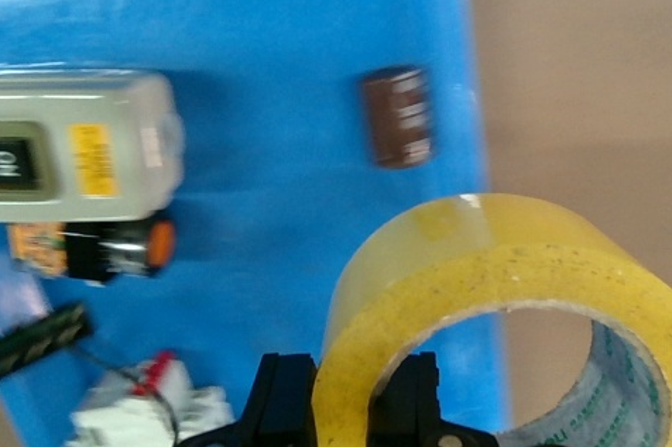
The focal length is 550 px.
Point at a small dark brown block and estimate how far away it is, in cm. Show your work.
Pixel: (396, 114)
Endpoints: (391, 68), (407, 167)
Size in pixels = √((407 − 391)² + (167 − 68)²) = 100 px
Actual size ≈ 4.4 cm
Depth = focal length × actual size ÷ size in pixels = 550 × 4.4 ÷ 100 = 24.2 cm
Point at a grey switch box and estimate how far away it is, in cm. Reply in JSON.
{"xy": [45, 148], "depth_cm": 21.3}
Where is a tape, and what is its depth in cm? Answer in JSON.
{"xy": [524, 322], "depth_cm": 31.0}
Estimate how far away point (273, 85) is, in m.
0.26
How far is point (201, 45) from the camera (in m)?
0.25
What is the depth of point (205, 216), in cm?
28.2
